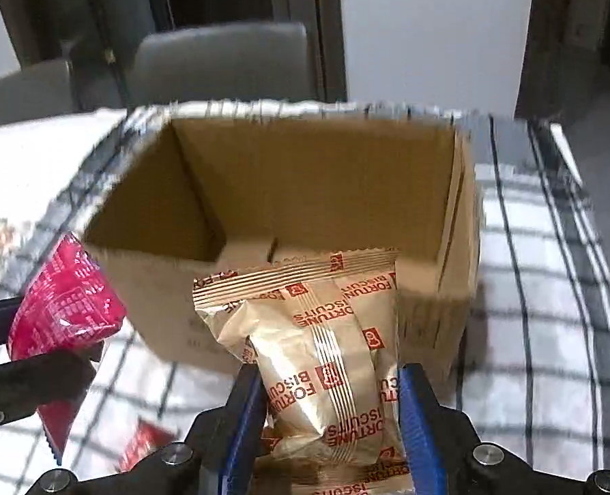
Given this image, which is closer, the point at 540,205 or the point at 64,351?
the point at 64,351

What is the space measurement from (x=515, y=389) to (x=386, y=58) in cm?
123.2

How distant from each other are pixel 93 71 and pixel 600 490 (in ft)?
7.007

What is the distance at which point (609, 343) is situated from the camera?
0.288 meters

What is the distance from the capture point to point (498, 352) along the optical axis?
0.308 metres

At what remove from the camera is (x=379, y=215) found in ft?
1.136

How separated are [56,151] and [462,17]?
115.0 cm

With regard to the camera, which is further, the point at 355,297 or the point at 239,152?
the point at 239,152

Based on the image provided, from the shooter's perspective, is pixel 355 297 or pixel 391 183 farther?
pixel 391 183

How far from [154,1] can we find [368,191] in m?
1.511

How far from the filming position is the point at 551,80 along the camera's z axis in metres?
2.142

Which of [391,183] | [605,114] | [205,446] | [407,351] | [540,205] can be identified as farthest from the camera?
[605,114]

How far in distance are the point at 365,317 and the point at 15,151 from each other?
883 millimetres

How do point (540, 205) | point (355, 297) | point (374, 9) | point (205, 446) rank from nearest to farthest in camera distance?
point (205, 446) → point (355, 297) → point (540, 205) → point (374, 9)

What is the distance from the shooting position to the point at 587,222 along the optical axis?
1.265ft

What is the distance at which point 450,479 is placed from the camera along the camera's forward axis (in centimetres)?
6.9

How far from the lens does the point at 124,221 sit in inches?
11.04

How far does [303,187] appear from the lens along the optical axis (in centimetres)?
34.4

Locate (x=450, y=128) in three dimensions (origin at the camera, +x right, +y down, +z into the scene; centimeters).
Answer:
(9.9, -8.2, 26.9)

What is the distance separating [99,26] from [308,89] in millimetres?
1435

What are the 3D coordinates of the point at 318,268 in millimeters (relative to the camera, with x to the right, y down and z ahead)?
(4, 6, 131)

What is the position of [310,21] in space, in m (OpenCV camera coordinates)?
(0.010, -0.792, 1.324)

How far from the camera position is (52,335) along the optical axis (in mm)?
124
